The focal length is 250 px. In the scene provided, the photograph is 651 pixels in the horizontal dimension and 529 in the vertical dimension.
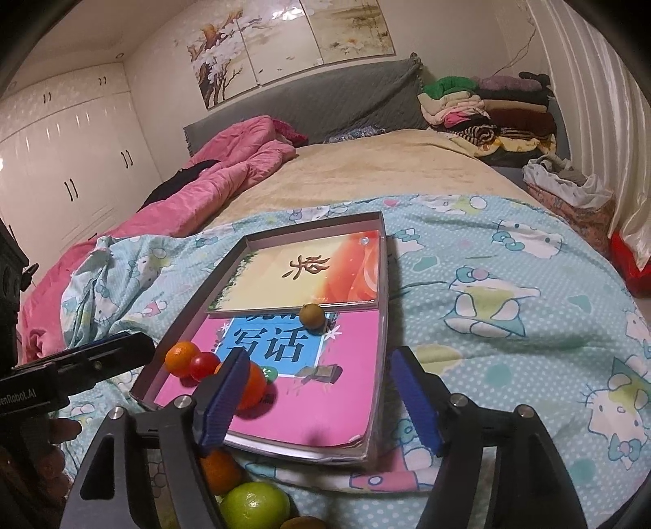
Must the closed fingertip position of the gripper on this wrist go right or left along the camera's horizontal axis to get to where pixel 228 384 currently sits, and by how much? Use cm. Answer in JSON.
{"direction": "left", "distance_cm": 3.8}

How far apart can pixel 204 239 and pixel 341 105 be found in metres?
1.695

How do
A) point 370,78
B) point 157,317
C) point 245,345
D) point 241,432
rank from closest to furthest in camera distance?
point 241,432 → point 245,345 → point 157,317 → point 370,78

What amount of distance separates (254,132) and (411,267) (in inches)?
64.45

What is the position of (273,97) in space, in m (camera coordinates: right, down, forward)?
(-0.405, -1.540, 1.590)

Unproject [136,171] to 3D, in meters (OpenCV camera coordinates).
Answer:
(-2.036, -1.243, 1.954)

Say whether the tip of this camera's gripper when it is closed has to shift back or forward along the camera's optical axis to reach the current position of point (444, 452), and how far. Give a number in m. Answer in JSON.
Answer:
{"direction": "back", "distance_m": 0.074}

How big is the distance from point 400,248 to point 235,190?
0.779m

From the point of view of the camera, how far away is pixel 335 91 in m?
1.491

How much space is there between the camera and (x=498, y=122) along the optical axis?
95.1 centimetres

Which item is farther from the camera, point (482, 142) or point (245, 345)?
point (482, 142)

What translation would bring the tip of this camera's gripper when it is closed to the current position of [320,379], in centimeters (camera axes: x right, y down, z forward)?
(-0.3, 3.5, 5.2)

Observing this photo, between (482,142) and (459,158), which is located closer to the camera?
(459,158)

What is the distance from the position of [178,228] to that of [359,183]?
47.2 cm

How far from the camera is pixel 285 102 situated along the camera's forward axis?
160.3 cm

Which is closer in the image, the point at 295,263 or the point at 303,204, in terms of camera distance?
the point at 295,263

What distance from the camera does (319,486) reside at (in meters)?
0.108

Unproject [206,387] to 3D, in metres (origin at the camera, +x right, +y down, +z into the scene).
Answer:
(-0.043, 0.038, 0.080)

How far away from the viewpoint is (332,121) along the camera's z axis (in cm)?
162.5

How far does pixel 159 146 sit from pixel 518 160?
3.260 m

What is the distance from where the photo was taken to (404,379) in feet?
0.310

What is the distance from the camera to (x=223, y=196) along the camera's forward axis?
77.1 centimetres

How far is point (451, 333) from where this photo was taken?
17.1cm

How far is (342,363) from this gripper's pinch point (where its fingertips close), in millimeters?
65

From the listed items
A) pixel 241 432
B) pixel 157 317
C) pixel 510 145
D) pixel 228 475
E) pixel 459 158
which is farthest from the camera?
pixel 510 145

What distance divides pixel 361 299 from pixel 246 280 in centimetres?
16.1

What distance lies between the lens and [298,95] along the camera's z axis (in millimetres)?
1560
